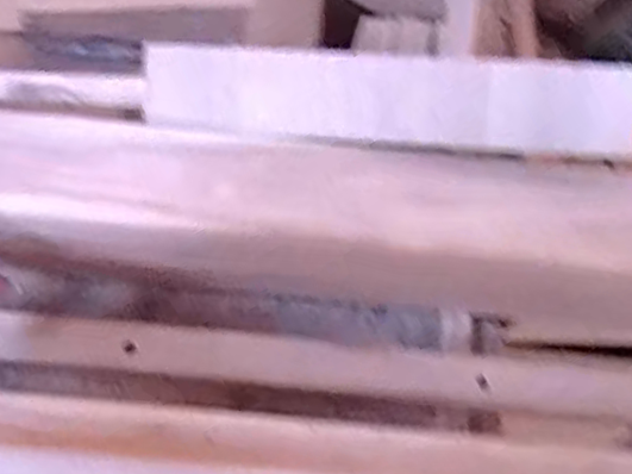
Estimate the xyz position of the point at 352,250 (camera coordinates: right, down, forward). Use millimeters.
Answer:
(27, 10, 575)

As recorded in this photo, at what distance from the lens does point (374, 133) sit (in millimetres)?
566

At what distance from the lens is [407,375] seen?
623 mm

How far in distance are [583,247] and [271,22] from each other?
1.106 feet

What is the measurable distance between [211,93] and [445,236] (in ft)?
0.651

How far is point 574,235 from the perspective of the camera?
1.788 feet

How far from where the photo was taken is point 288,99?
567 mm

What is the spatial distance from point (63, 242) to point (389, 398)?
11.02 inches

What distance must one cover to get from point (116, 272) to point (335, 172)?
21.2 centimetres

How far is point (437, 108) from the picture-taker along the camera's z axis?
0.554m

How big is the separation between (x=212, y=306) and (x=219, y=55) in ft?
0.711

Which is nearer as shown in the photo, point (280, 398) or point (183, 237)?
point (183, 237)

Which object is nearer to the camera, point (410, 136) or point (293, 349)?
point (410, 136)

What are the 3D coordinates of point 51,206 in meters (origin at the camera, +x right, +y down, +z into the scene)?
(-0.185, -0.021, 0.557)

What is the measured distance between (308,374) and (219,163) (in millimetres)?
186

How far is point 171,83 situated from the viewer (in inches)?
23.14

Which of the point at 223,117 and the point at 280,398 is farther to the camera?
the point at 280,398

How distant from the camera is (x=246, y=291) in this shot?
66.7cm

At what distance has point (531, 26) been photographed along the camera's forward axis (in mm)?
841

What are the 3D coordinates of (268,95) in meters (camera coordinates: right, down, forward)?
(-0.034, -0.101, 0.567)

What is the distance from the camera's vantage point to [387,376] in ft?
2.049
